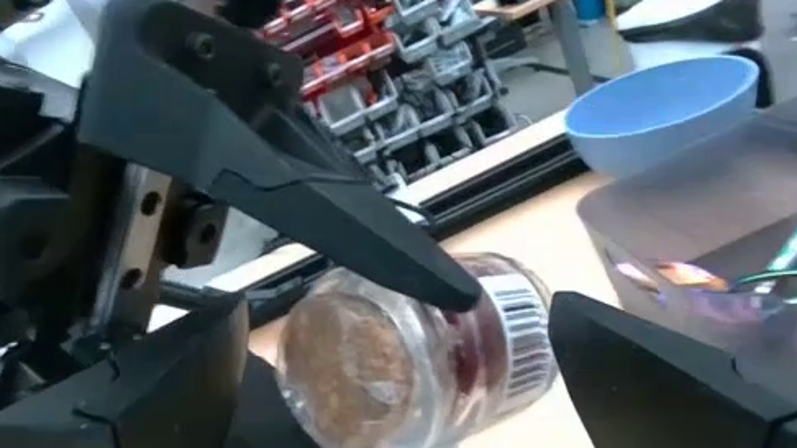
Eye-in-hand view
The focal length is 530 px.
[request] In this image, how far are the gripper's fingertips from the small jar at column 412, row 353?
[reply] 1.9 centimetres.
